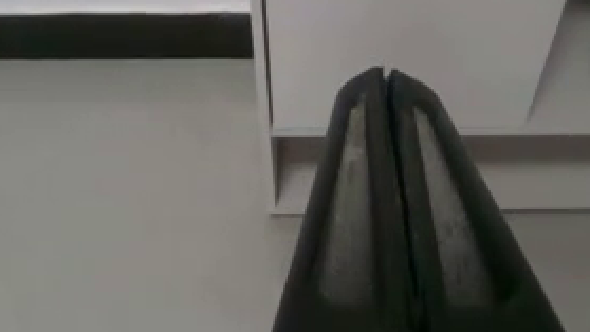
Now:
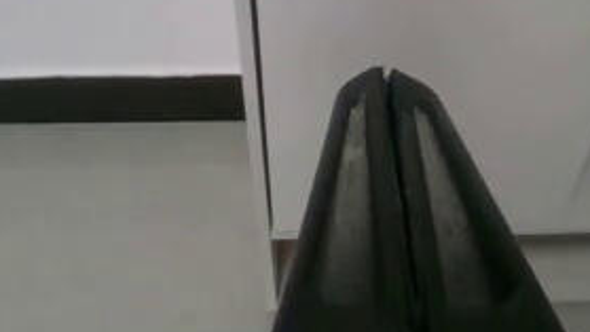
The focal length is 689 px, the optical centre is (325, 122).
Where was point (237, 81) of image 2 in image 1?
[246, 18]
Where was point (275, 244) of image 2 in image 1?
[276, 142]
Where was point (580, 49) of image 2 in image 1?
out of view
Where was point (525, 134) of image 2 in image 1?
[492, 29]
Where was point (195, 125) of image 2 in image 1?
[203, 60]
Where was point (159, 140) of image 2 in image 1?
[171, 73]
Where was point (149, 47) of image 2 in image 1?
out of view
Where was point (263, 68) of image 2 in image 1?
out of view
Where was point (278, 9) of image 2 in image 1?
out of view
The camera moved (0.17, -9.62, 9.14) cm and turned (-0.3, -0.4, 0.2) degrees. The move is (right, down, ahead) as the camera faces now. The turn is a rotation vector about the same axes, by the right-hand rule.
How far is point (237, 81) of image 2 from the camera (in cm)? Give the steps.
Same point in image 1: (246, 18)
Lens distortion: small
Without the rotation = (246, 18) rotated by (0.3, 0.4, -0.2) degrees = (250, 15)
Parallax in y = 15 - 81 = -66 px
Pixels from centre = 15 - 122 = -107 px
Depth = (focal length * move down - pixels from centre * move ahead) / parallax = (689 * (-9.62) - (-107) * 9.14) / (-66) = (-6628.18 - (-977.98)) / (-66) = -5650.2 / (-66) = 85.6 cm
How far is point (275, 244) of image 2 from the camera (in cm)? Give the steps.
Same point in image 1: (276, 142)
Lens distortion: small
Without the rotation = (276, 142) rotated by (0.3, 0.4, -0.2) degrees = (281, 139)
Parallax in y = 139 - 244 = -105 px
Pixels from centre = 139 - 122 = 17 px
Depth = (focal length * move down - pixels from centre * move ahead) / parallax = (689 * (-9.62) - 17 * 9.14) / (-105) = (-6628.18 - 155.38) / (-105) = -6783.56 / (-105) = 64.6 cm
